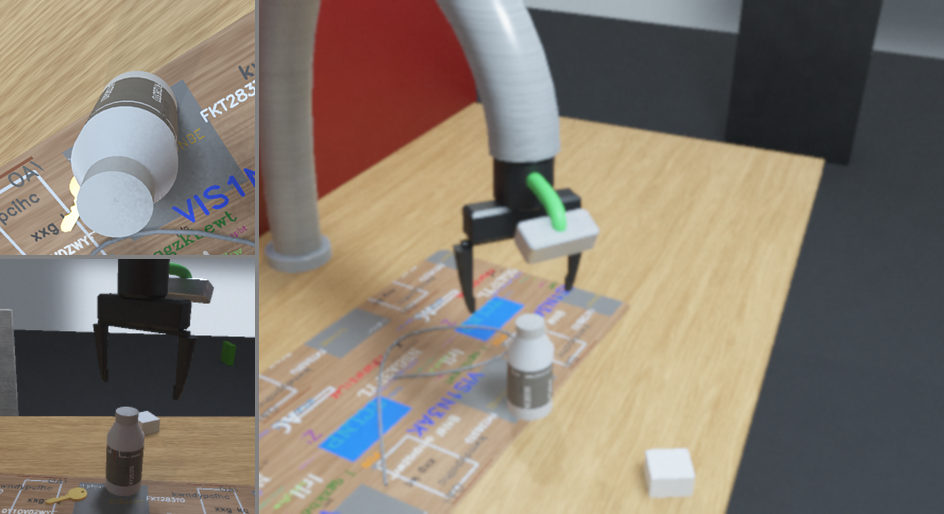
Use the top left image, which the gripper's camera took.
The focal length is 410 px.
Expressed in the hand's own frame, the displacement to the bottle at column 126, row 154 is 0 in to the left, 0 in up and 2 in forward.
